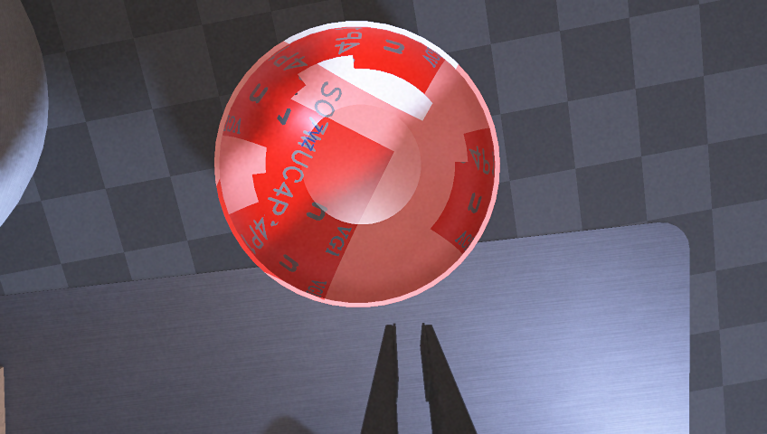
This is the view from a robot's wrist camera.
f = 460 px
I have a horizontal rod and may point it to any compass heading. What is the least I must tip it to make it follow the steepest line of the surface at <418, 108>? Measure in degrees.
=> Roughly 39°.
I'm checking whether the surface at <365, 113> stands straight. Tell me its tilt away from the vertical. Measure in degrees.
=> Roughly 90°.
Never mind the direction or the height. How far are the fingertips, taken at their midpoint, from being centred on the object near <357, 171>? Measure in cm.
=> Roughly 5.1 centimeters.
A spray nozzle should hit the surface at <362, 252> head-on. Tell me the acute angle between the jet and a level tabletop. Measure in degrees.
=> Roughly 49°.
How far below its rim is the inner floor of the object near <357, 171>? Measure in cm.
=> Roughly 3.7 centimeters.
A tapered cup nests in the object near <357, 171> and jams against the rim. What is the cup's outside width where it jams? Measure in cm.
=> Roughly 10.4 centimeters.
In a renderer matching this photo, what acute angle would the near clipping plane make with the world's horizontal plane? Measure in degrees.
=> Roughly 10°.
